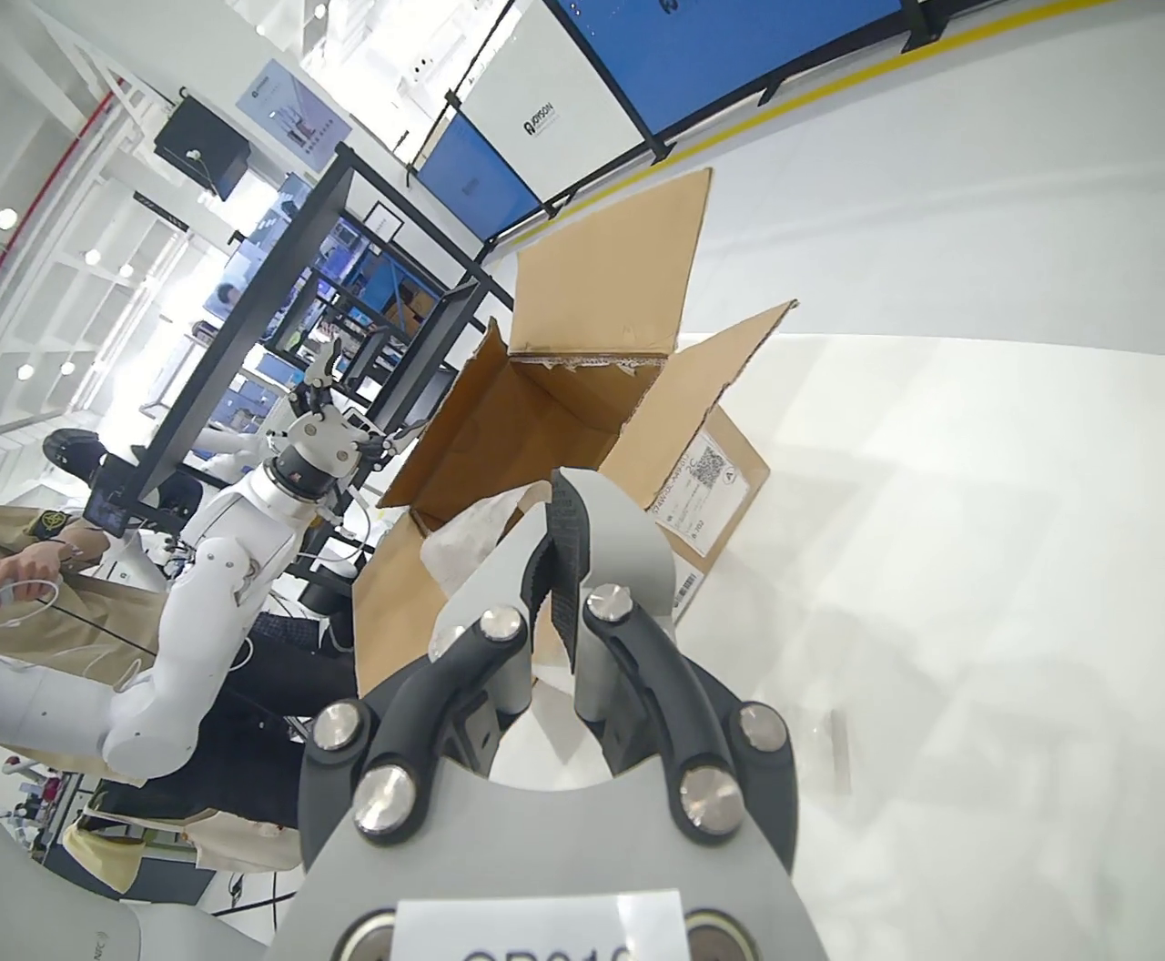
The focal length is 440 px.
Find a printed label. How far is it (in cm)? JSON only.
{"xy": [705, 489], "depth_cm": 35.0}
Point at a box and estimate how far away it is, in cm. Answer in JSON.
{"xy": [601, 365], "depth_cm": 39.0}
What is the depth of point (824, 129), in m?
1.59
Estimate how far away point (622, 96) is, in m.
2.42
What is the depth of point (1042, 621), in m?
0.22
